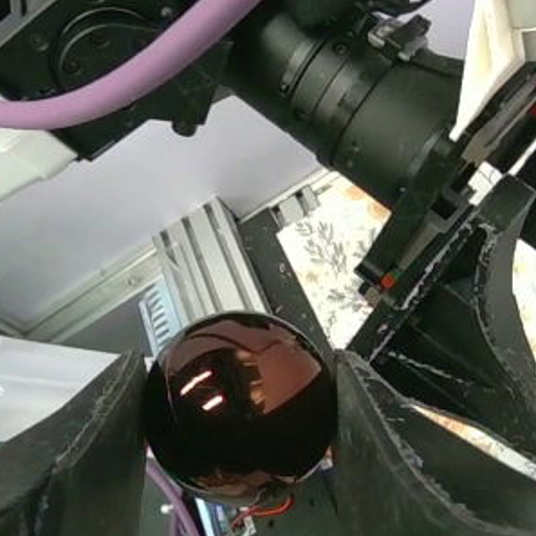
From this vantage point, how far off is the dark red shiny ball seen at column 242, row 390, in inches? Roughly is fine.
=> Around 5 inches.
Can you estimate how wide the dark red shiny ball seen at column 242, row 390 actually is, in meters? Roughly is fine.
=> Around 0.03 meters.
